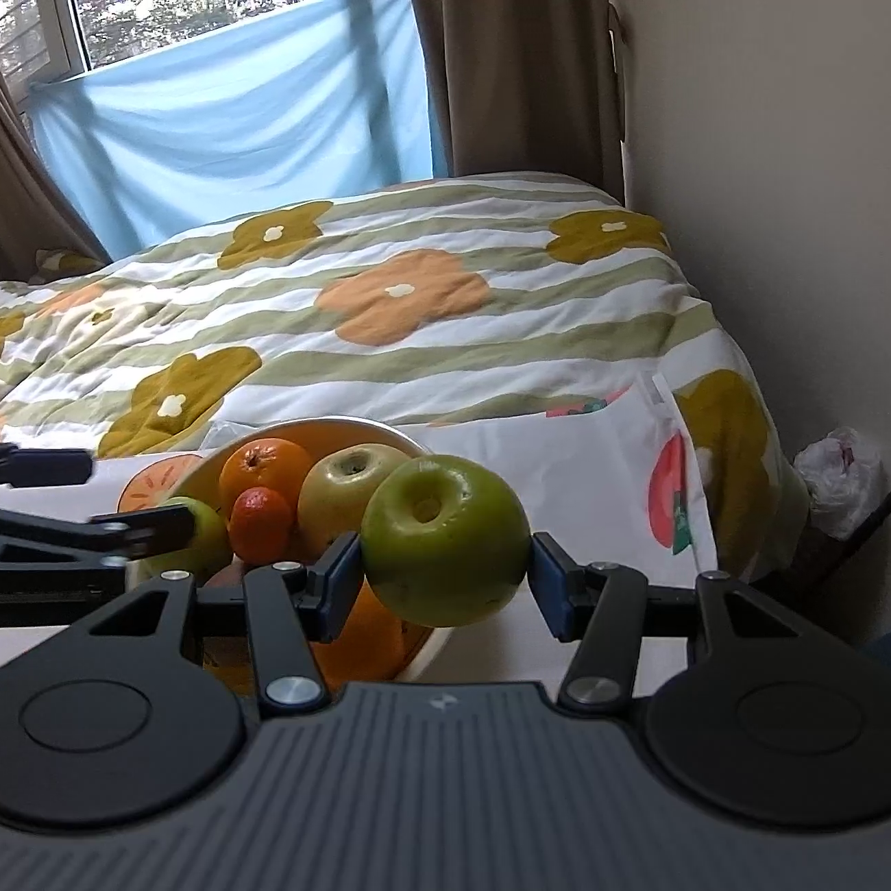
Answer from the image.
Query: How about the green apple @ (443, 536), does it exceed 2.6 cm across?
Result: Yes
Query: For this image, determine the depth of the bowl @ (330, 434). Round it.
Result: 32 cm
